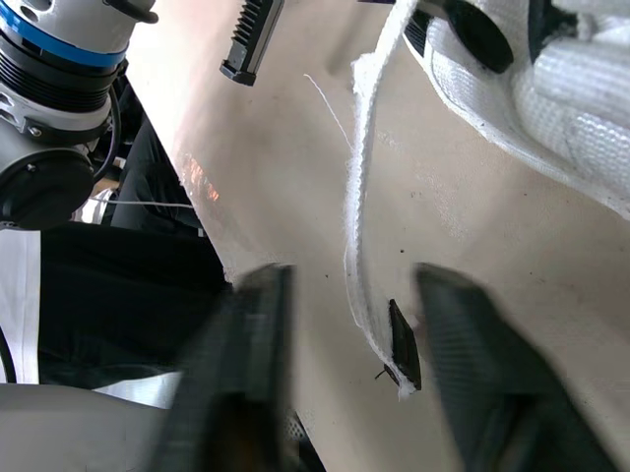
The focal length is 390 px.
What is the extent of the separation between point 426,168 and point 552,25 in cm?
7.1

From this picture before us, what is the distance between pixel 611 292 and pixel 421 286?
0.145 feet

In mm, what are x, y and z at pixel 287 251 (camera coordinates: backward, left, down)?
(-182, 13, 6)

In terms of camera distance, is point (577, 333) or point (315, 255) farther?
point (315, 255)

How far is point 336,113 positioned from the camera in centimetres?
17.1

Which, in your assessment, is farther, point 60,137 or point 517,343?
point 60,137

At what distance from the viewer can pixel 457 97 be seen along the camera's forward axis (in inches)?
4.08

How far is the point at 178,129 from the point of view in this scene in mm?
316

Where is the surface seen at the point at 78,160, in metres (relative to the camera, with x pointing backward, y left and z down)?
(-0.225, 0.139, -0.046)

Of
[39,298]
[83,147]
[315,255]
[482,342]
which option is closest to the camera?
[482,342]

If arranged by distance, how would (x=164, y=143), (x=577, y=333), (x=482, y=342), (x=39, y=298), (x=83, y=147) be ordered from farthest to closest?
1. (x=39, y=298)
2. (x=164, y=143)
3. (x=83, y=147)
4. (x=577, y=333)
5. (x=482, y=342)

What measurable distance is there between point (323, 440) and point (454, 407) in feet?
0.304

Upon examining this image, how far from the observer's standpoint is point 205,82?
0.289m

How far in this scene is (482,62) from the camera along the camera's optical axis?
0.077 meters

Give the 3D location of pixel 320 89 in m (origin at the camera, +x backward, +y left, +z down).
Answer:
(-0.182, -0.002, -0.070)

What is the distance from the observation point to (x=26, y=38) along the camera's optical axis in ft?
0.587

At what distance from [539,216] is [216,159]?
7.97 inches

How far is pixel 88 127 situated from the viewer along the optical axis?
0.215 m

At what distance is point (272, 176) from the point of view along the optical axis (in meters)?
0.201

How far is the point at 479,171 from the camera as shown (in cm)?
11.8

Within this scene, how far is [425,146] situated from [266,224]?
3.73 inches

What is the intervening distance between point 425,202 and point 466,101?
0.124 feet

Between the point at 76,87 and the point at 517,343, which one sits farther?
the point at 76,87
